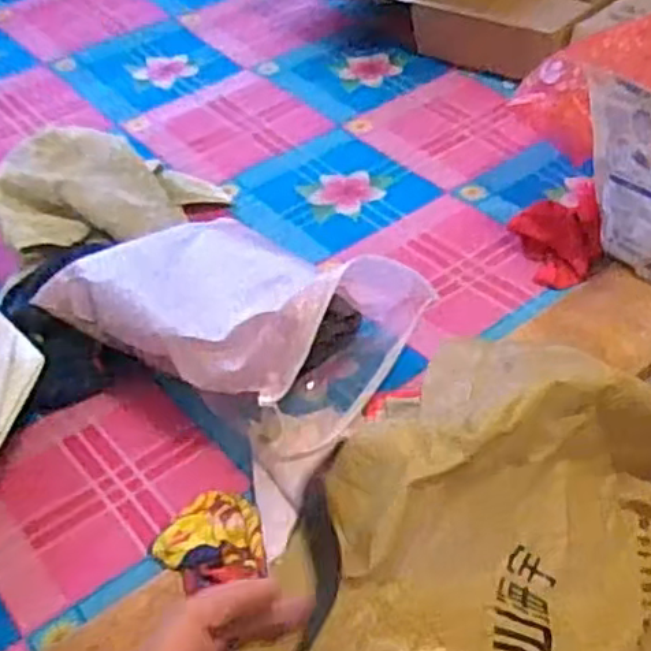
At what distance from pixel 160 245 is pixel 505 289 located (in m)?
0.380

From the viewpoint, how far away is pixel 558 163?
112.6cm

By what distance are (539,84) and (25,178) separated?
59.0 cm

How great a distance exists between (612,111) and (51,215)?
63.4 cm

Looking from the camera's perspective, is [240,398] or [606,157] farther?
[606,157]

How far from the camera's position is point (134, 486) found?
837 mm

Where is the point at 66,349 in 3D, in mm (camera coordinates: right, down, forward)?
(-267, 32, 956)

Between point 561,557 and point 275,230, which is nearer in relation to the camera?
point 561,557

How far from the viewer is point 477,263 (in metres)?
1.009

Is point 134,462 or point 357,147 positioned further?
point 357,147

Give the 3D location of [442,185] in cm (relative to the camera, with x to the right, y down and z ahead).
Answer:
(16.7, -19.0, 115.6)

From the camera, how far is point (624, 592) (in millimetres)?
440

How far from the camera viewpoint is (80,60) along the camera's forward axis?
4.920 feet

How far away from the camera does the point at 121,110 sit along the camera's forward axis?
141.3 centimetres

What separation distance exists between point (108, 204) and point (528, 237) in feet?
1.608

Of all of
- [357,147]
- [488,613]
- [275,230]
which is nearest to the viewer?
[488,613]

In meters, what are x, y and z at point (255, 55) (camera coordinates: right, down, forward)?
(-0.100, -0.436, 1.476)

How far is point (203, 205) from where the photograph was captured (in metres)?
1.171

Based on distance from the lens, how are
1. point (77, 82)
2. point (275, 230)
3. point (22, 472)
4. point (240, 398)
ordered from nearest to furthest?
point (240, 398)
point (22, 472)
point (275, 230)
point (77, 82)

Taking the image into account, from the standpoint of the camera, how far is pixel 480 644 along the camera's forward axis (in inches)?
15.16

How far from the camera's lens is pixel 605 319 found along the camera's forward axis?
0.870 metres

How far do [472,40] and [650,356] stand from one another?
2.195 ft

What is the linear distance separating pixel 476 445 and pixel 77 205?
2.425ft
